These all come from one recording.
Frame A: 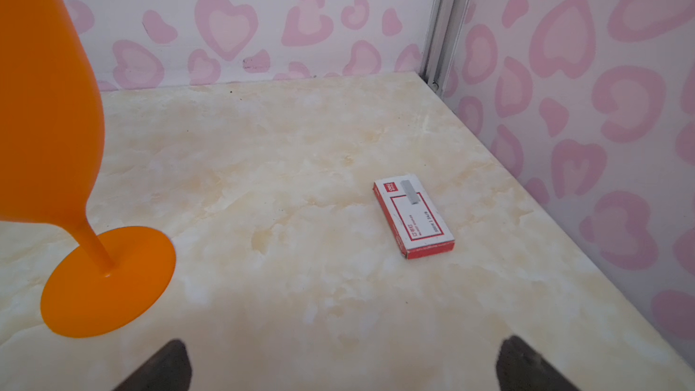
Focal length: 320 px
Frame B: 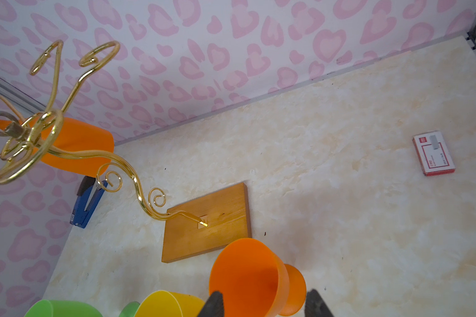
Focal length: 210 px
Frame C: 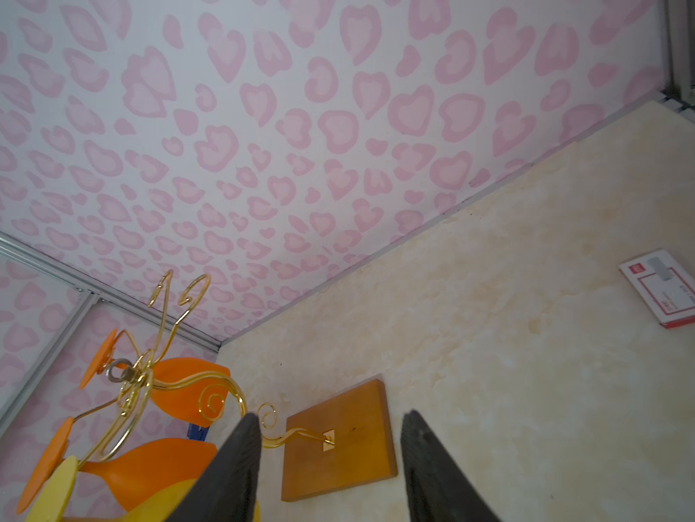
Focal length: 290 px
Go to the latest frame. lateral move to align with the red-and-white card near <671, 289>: 0.34 meters right
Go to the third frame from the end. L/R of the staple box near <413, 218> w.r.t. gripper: Right
